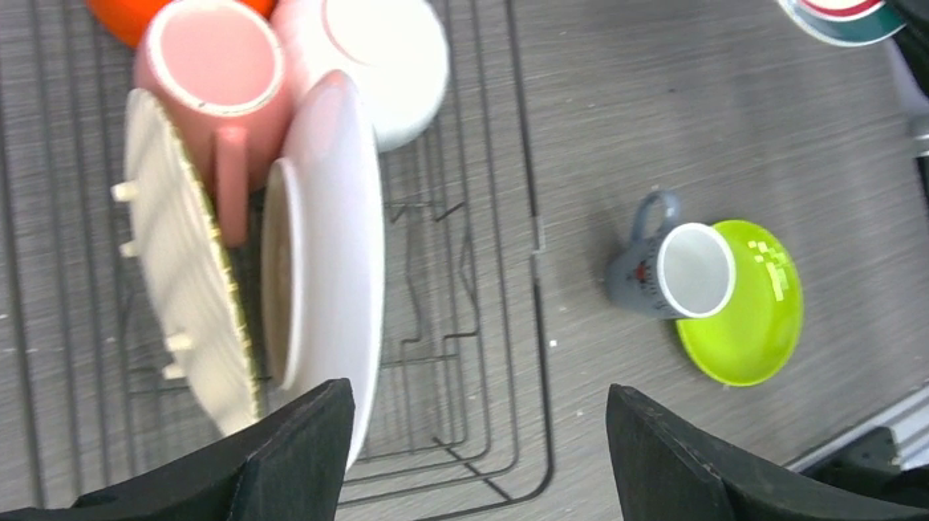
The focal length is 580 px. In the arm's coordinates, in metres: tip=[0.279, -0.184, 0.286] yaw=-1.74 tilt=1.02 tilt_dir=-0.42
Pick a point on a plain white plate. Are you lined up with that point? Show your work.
Plain white plate: at (324, 169)
Where the gripper would land, going straight down: (334, 380)
Gap right in the image ≈ -0.030 m
Gap up in the image ≈ 0.086 m
Image right, in the arm's axes = (cos(yaw), sin(yaw)) = (cos(-1.74), sin(-1.74)) = (-0.168, -0.986)
Image up, in the arm's axes = (-sin(yaw), cos(yaw)) = (0.986, -0.168)
Move = gap right × image right + gap up × image up = -0.030 × (-0.168, -0.986) + 0.086 × (0.986, -0.168) = (0.090, 0.015) m
New position = tip + move = (0.279, -0.184) + (0.090, 0.015) = (0.369, -0.169) m
Length of the move = √(0.090² + 0.015²) = 0.091 m
Lined up (within 0.02 m)? 0.091 ≥ 0.02, so no
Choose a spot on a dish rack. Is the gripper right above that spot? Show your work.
Dish rack: at (457, 454)
Where the gripper would land, going straight down: (334, 380)
Gap right in the image ≈ 0.091 m
Gap up in the image ≈ -0.054 m
Image right, in the arm's axes = (cos(yaw), sin(yaw)) = (cos(-1.74), sin(-1.74)) = (-0.168, -0.986)
Image up, in the arm's axes = (-sin(yaw), cos(yaw)) = (0.986, -0.168)
Move = gap right × image right + gap up × image up = 0.091 × (-0.168, -0.986) + (-0.054) × (0.986, -0.168) = (-0.069, -0.081) m
New position = tip + move = (0.279, -0.184) + (-0.069, -0.081) = (0.210, -0.265) m
Length of the move = √((-0.069)² + (-0.081)²) = 0.106 m
Lined up (within 0.02 m)? 0.106 ≥ 0.02, so no
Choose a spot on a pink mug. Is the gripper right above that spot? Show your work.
Pink mug: at (211, 53)
Where the gripper would land, going straight down: (334, 380)
Gap right in the image ≈ -0.076 m
Gap up in the image ≈ 0.150 m
Image right, in the arm's axes = (cos(yaw), sin(yaw)) = (cos(-1.74), sin(-1.74)) = (-0.168, -0.986)
Image up, in the arm's axes = (-sin(yaw), cos(yaw)) = (0.986, -0.168)
Move = gap right × image right + gap up × image up = -0.076 × (-0.168, -0.986) + 0.150 × (0.986, -0.168) = (0.161, 0.050) m
New position = tip + move = (0.279, -0.184) + (0.161, 0.050) = (0.440, -0.134) m
Length of the move = √(0.161² + 0.050²) = 0.169 m
Lined up (within 0.02 m)? 0.169 ≥ 0.02, so no
